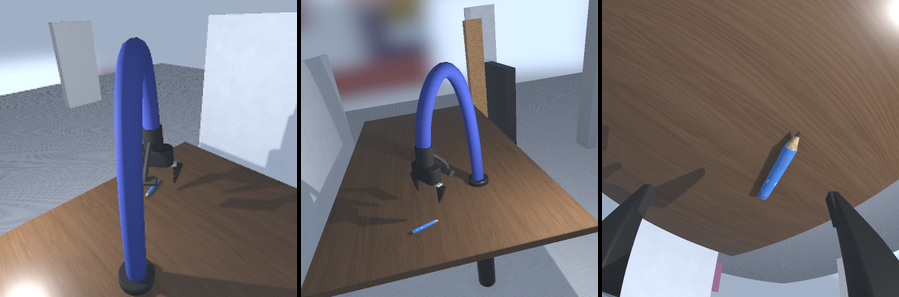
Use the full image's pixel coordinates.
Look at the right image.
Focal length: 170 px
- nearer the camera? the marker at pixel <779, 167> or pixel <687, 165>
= marker at pixel <779, 167>
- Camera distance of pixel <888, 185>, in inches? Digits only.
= 7.7
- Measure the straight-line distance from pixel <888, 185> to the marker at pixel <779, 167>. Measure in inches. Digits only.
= 7.0
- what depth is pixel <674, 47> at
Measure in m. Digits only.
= 0.120
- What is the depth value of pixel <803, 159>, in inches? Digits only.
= 7.1
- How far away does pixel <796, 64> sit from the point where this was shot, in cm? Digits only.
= 12.1
